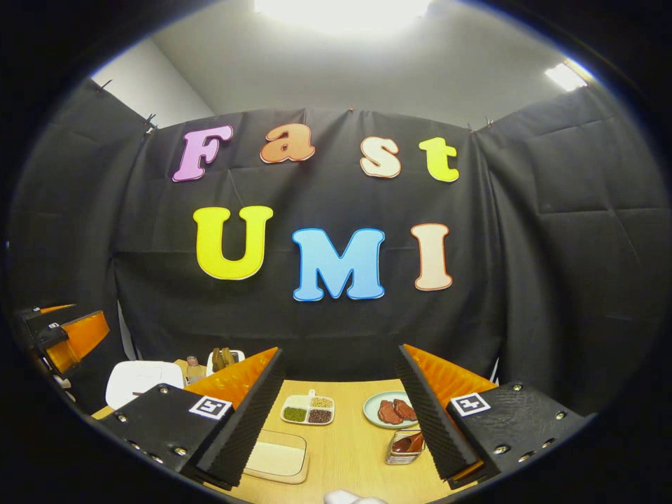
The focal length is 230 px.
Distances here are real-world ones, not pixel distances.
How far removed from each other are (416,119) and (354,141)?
46.4 cm

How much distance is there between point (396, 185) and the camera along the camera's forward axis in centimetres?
90.0

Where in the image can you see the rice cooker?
(141, 378)

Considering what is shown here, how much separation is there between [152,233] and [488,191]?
1608mm

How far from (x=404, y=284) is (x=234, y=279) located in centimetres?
65.4

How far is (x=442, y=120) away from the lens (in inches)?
44.02

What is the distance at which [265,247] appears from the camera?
814 mm

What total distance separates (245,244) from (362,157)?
0.635m

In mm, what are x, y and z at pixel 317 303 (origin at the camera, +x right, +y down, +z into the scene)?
(-69, 215, 812)

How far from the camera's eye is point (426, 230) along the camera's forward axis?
0.872 metres

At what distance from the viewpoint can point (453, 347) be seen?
31.18 inches

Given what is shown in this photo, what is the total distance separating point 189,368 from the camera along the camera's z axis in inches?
17.43

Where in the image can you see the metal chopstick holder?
[404, 448]

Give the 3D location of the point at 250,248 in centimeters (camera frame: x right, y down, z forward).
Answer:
(-31.4, -1.7, 79.3)

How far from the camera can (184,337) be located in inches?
28.80

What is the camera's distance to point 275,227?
0.823m

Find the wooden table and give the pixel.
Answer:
(345, 448)
